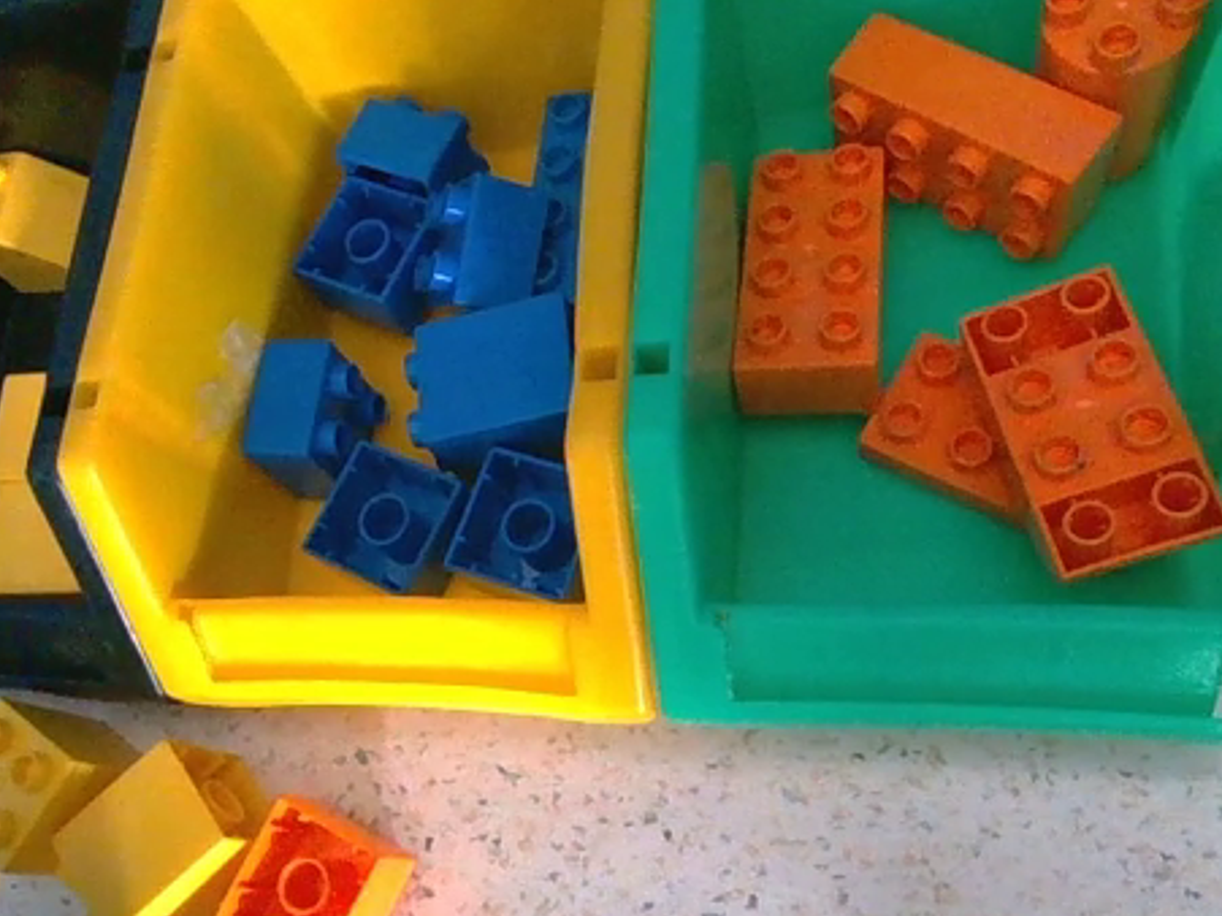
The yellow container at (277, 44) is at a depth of 0.268 meters.
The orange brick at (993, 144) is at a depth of 0.230 meters.
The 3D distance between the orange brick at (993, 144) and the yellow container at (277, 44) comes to 0.177 meters.
